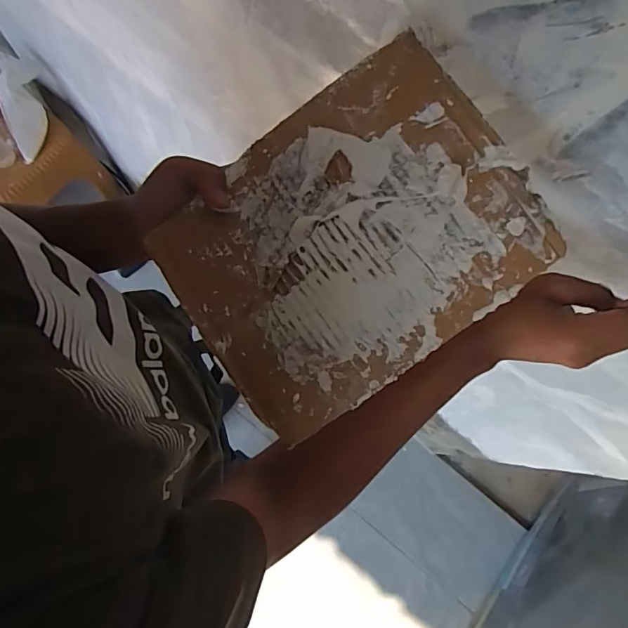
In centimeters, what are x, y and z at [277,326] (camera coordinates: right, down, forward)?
(-2.5, 0.9, 33.1)

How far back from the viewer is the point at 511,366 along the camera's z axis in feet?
2.26

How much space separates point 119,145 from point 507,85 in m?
1.02

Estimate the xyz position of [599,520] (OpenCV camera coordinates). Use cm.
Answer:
(70.9, 51.3, 117.6)

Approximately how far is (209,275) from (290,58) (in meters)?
0.28

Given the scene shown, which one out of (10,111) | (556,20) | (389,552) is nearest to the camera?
(556,20)

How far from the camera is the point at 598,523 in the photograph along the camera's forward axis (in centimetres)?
117.3

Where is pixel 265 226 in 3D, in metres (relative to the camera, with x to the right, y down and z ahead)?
(-0.035, -0.062, 0.336)

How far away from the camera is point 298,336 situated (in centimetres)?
32.8

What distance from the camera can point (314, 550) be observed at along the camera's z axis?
138.5cm

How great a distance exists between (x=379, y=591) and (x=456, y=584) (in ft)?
0.75

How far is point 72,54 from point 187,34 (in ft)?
1.54

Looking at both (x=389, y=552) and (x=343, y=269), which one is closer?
(x=343, y=269)

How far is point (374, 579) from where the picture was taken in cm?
138.2

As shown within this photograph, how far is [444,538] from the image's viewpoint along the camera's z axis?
143.7cm

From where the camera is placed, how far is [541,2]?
29.7 cm

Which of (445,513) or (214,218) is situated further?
(445,513)

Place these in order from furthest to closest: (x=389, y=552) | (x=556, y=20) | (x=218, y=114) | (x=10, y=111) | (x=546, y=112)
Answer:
(x=389, y=552) → (x=10, y=111) → (x=218, y=114) → (x=546, y=112) → (x=556, y=20)

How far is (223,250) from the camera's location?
34.3 cm

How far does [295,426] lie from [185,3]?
1.616 feet

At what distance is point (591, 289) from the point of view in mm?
353

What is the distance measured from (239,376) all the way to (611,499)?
48.47 inches

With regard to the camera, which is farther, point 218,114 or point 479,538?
point 479,538
